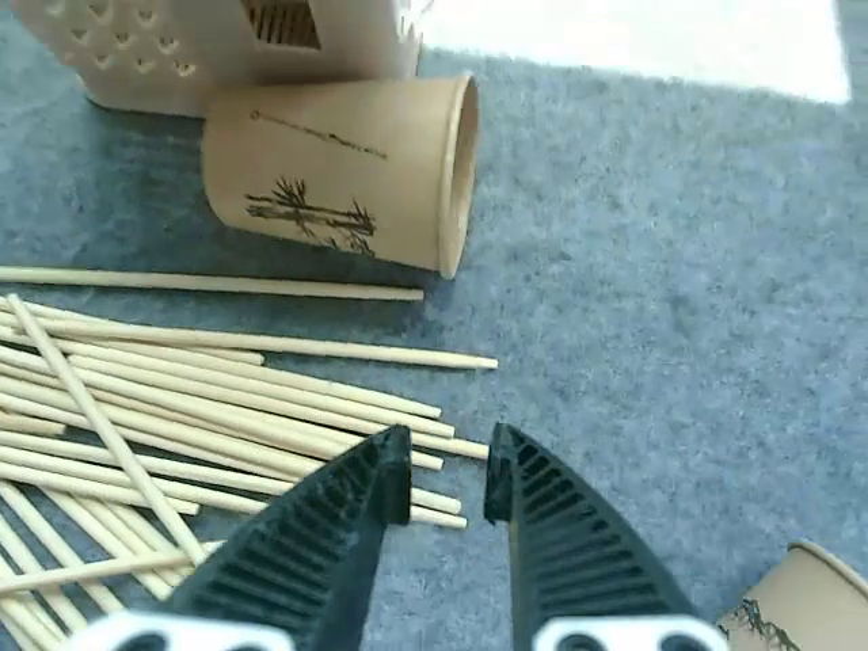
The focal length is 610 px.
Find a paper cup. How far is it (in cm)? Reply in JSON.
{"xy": [360, 166], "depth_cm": 19.7}
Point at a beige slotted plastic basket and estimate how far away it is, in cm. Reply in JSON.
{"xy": [143, 54], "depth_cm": 22.5}
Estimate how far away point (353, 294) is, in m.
0.249
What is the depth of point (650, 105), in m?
0.273
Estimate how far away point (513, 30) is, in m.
0.278
